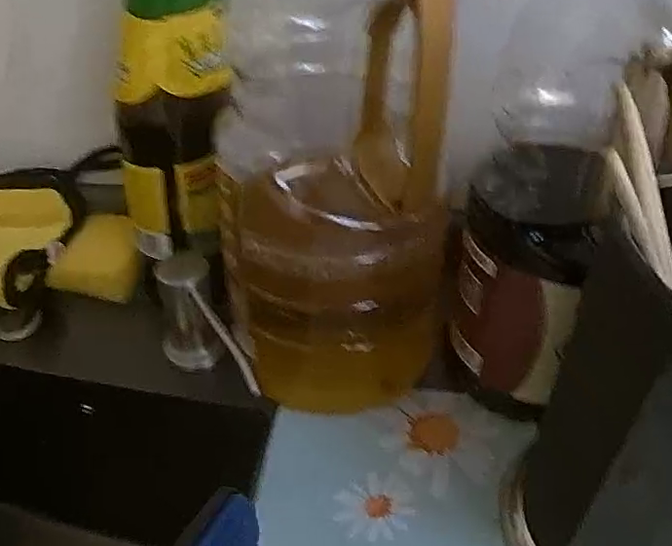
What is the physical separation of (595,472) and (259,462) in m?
0.165

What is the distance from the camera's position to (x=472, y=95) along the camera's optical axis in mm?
334

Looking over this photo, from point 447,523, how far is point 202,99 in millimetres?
240

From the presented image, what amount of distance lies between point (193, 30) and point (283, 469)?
21.9cm

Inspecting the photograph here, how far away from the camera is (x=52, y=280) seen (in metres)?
0.385

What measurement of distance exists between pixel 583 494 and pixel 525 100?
15.2 cm

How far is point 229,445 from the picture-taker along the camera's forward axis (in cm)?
32.4

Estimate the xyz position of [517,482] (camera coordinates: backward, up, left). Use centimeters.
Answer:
(-26.6, -10.1, -8.5)

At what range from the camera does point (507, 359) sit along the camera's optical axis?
0.280 meters

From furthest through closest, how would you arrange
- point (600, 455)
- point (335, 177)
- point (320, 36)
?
point (320, 36)
point (335, 177)
point (600, 455)

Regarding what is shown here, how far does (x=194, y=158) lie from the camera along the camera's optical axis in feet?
1.033

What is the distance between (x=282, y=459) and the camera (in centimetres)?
28.5

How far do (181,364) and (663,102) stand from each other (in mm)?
275

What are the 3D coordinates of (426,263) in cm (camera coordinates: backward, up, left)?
(-27.4, 0.5, -4.1)

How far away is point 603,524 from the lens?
0.183 metres

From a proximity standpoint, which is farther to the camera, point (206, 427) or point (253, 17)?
point (206, 427)

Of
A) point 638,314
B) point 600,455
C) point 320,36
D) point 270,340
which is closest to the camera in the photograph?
point 638,314

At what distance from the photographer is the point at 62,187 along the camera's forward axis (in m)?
0.408

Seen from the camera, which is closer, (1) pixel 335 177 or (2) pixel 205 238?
(1) pixel 335 177

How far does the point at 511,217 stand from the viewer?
0.804 feet

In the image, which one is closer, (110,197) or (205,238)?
(205,238)

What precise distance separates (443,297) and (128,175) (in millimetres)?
191

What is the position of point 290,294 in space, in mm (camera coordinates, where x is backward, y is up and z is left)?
(-265, -9, 20)
